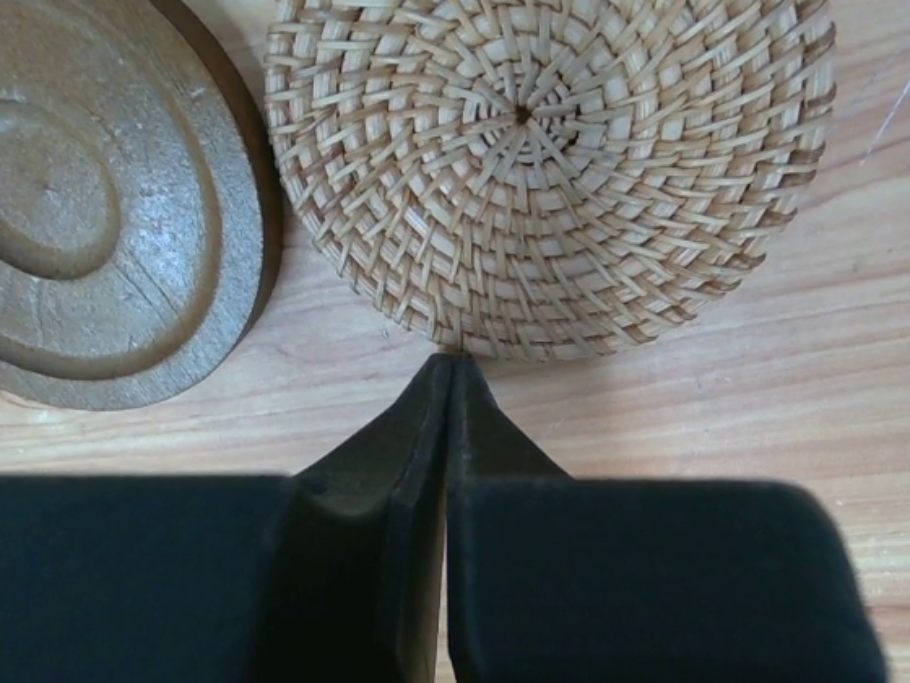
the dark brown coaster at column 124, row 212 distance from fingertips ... 8 cm.
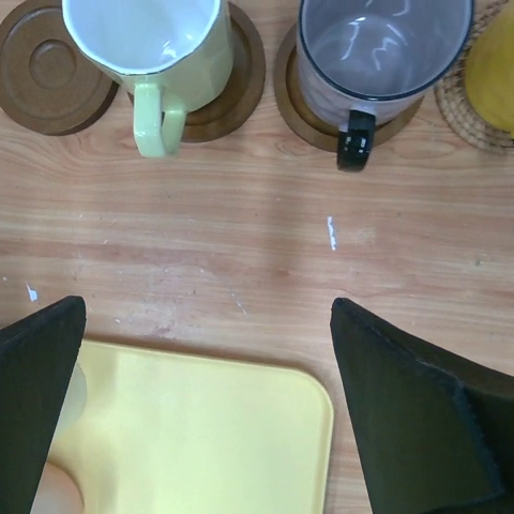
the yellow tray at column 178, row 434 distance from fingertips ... 23 cm.
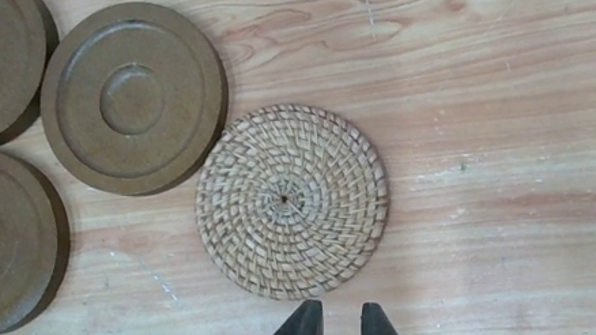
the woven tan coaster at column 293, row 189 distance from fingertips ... 16 cm.
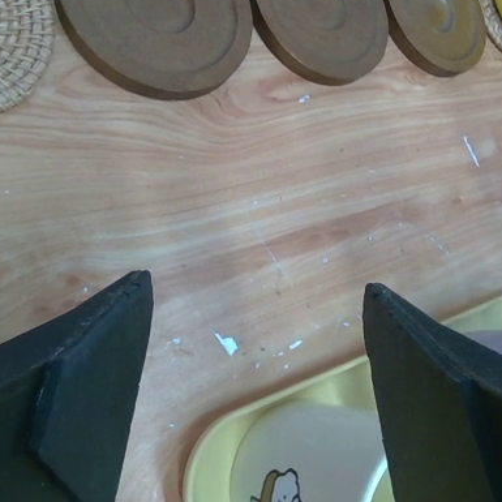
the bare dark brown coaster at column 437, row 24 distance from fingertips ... 33 cm.
